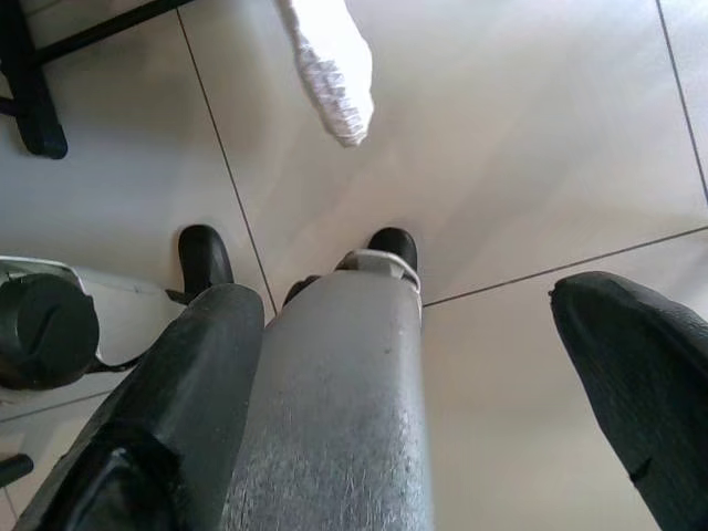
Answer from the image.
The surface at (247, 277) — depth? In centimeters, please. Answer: Estimated at 64.3 centimeters.
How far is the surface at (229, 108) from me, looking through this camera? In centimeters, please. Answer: That's 60.6 centimeters.
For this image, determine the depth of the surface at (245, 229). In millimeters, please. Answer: About 633 millimeters.
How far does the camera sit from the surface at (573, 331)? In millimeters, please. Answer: That's 93 millimeters.
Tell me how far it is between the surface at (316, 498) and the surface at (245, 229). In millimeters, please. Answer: It's about 558 millimeters.
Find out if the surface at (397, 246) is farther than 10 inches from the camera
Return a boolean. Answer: True
